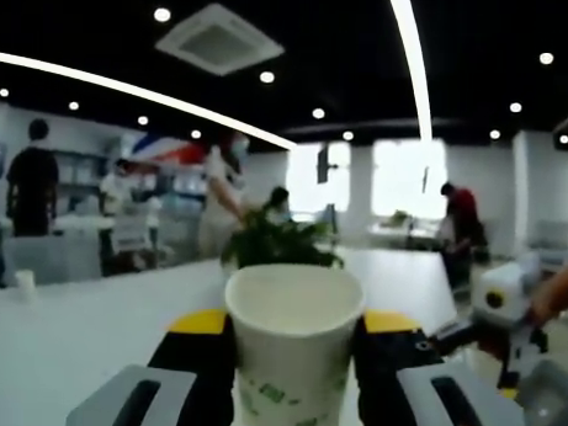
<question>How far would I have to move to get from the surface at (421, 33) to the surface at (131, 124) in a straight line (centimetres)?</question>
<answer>Best guess: 637.3 centimetres.</answer>
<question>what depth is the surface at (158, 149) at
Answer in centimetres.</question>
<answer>Close to 608.6 centimetres.</answer>
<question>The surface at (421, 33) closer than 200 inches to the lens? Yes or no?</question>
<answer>Yes</answer>
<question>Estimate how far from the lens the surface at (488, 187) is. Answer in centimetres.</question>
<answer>Looks like 441.0 centimetres.</answer>
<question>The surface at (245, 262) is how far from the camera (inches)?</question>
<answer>Looks like 35.9 inches.</answer>
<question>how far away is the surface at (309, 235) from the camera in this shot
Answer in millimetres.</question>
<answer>848 millimetres or so.</answer>
